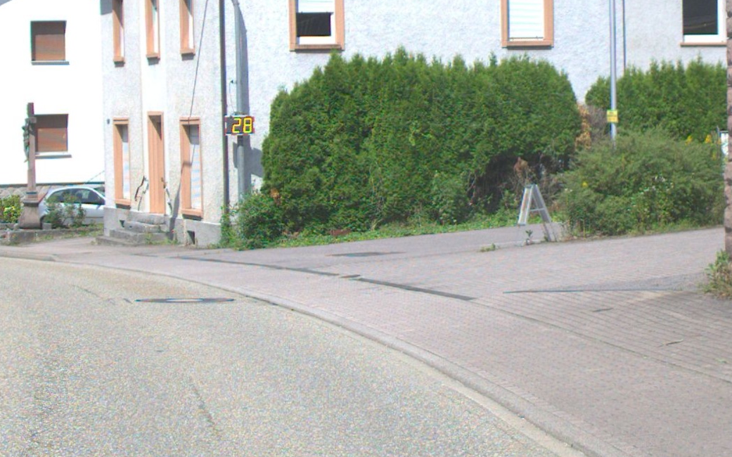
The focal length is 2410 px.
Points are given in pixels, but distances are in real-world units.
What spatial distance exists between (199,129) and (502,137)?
9.36 metres

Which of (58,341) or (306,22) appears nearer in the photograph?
(58,341)

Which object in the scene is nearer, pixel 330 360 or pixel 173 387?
pixel 173 387

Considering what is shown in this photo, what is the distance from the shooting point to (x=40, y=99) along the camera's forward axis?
251 ft

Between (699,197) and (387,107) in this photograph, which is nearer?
(699,197)

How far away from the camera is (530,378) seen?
1772cm

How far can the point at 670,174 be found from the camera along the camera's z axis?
3719cm

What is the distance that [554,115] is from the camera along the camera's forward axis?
49786mm

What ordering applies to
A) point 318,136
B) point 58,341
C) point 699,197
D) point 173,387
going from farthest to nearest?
point 318,136 > point 699,197 > point 58,341 > point 173,387

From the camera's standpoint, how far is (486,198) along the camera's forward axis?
162 feet

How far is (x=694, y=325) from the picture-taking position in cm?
2076

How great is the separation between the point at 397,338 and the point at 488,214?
2701 cm

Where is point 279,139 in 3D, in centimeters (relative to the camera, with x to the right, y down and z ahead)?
(-191, -194, 5298)

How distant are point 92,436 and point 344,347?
7.45 m

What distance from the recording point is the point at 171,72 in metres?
58.6

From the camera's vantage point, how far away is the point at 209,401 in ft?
53.5

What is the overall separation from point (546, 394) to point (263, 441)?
3.13 meters

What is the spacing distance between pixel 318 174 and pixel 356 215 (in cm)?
120

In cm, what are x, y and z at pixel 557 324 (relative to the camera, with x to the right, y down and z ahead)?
(176, 88, 2220)

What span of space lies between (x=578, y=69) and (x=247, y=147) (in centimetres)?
758

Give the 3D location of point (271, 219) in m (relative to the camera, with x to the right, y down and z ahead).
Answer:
(-1.92, -0.18, 48.72)

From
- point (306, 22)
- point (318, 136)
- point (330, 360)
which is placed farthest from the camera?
point (306, 22)

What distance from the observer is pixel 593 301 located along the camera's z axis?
23.7m
